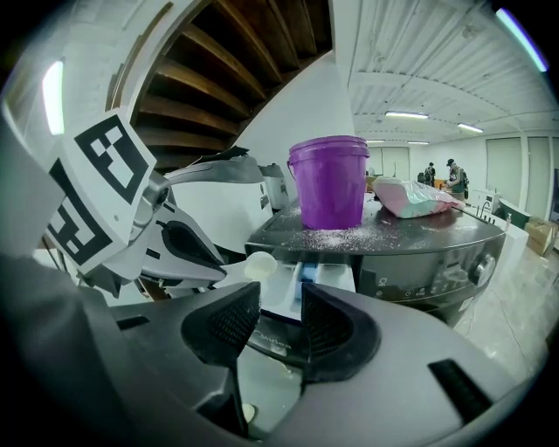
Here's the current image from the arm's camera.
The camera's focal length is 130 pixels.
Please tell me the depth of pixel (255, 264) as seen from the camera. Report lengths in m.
0.173

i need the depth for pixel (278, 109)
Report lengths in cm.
129.6

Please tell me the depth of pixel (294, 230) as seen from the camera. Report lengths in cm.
27.3

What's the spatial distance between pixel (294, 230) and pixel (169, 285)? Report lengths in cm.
22.6

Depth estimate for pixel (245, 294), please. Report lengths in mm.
80

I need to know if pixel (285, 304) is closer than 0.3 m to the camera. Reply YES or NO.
YES

